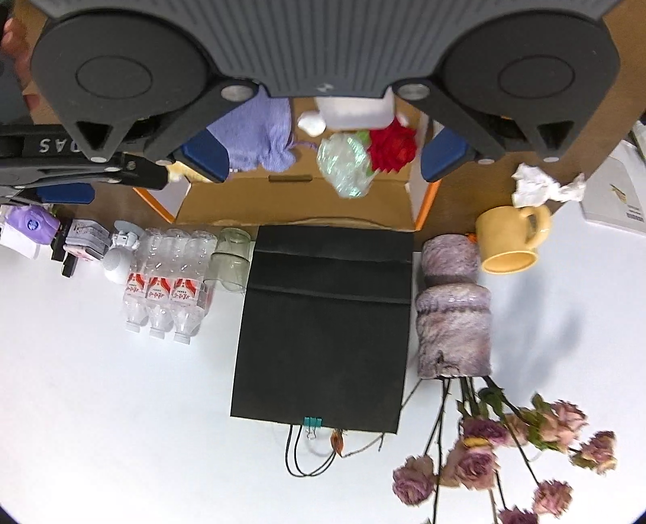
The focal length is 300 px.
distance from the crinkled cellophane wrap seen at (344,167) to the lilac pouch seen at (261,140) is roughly 9 centimeters
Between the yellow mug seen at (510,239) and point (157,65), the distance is 44 centimeters.
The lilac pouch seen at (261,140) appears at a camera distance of 28 centimeters.
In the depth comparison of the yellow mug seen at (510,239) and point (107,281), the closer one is the yellow mug seen at (510,239).
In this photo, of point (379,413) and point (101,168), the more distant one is point (379,413).
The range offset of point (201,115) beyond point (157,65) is 2 centimeters.
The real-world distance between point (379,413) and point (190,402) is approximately 36 centimeters.
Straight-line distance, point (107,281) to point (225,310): 34 centimeters.
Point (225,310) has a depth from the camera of 57 centimeters.
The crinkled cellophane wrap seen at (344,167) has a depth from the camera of 29 centimeters.
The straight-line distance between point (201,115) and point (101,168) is 10 centimeters.
